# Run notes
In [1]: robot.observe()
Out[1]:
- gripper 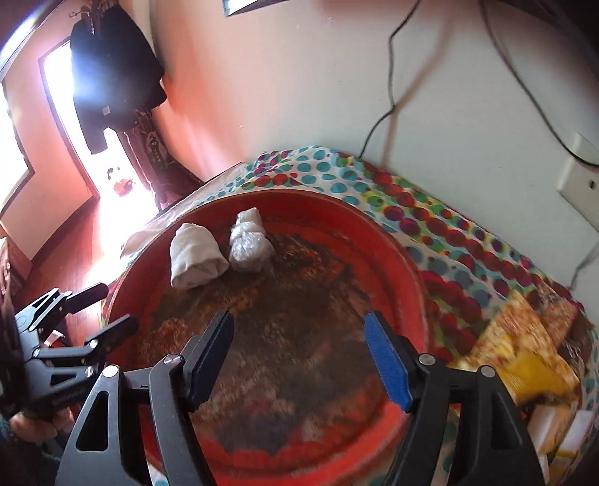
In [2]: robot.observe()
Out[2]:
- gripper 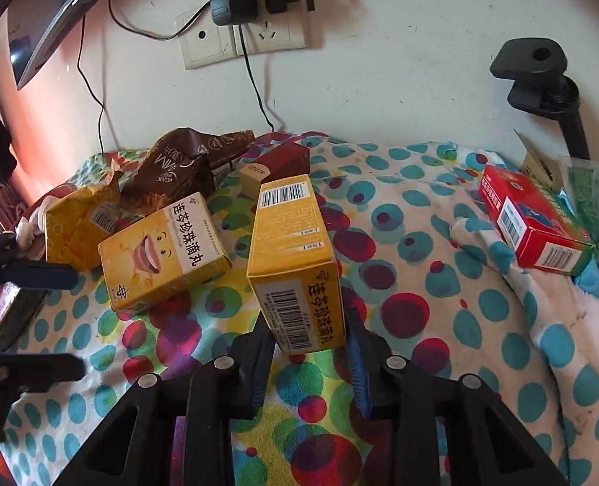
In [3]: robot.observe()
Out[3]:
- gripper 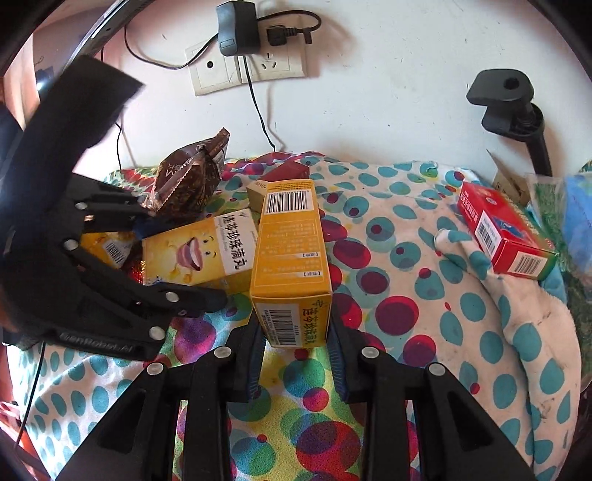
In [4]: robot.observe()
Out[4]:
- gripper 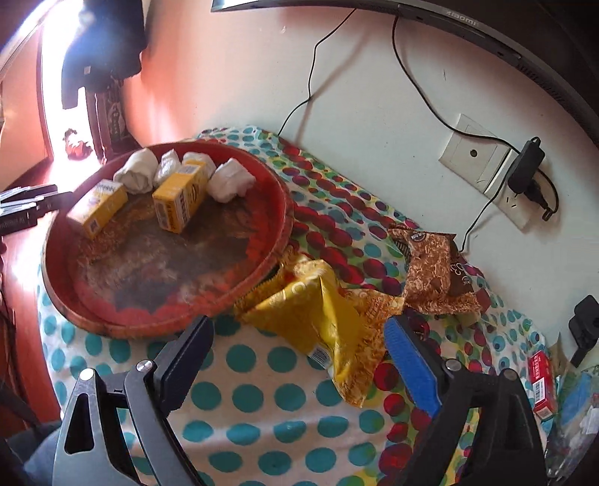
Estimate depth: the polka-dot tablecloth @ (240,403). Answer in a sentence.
It's roughly 14.7 centimetres from the lens.

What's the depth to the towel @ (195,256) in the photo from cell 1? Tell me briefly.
Somewhere near 21.4 centimetres.

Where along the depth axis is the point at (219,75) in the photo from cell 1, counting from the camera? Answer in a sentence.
I'd estimate 50.1 centimetres.

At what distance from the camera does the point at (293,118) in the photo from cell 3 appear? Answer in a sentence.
I'd say 25.8 centimetres.

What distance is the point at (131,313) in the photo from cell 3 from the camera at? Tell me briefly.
About 7.6 centimetres.

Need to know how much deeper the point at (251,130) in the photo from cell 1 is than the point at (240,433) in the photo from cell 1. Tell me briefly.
About 43.3 centimetres further away.

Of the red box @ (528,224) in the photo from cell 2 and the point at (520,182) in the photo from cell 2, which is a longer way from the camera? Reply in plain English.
Looks like the point at (520,182) in the photo from cell 2.

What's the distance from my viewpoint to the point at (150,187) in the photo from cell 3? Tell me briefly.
Approximately 30.6 centimetres.

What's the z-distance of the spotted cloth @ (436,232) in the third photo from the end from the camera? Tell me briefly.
Close to 16.2 centimetres.

